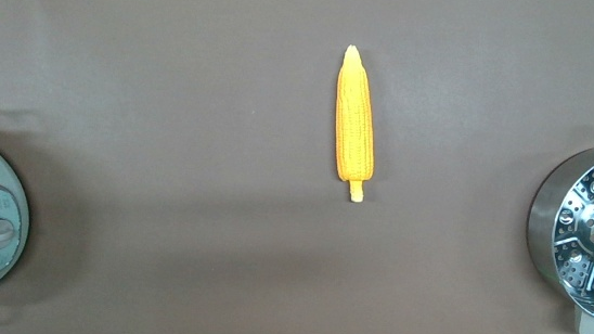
the corn located at [352, 127] longest visible dimension: 20.6 cm
breadth of the corn located at [352, 127]: 4.6 cm
